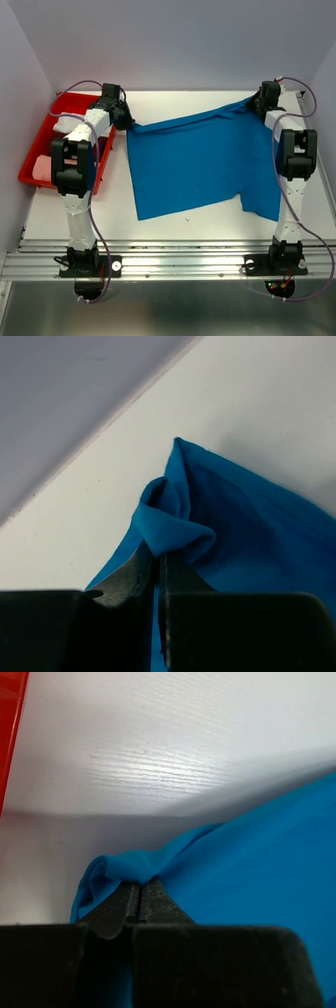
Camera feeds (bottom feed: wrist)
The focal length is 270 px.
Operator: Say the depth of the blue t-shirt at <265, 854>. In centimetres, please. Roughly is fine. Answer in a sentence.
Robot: The depth of the blue t-shirt at <265, 854> is 27 cm.
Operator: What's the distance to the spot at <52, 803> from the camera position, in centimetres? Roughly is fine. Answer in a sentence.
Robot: Seen from the camera, the spot at <52, 803> lies at a depth of 18 cm.
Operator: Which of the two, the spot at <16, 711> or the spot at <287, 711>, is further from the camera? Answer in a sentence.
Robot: Of the two, the spot at <16, 711> and the spot at <287, 711>, the farther is the spot at <287, 711>.
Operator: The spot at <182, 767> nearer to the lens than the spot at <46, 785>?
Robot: No
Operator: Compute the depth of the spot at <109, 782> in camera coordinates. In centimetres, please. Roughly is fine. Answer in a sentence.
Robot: The scene depth at the spot at <109, 782> is 20 cm.
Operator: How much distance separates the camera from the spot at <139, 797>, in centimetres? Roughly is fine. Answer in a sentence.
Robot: In this image, the depth of the spot at <139, 797> is roughly 21 cm.
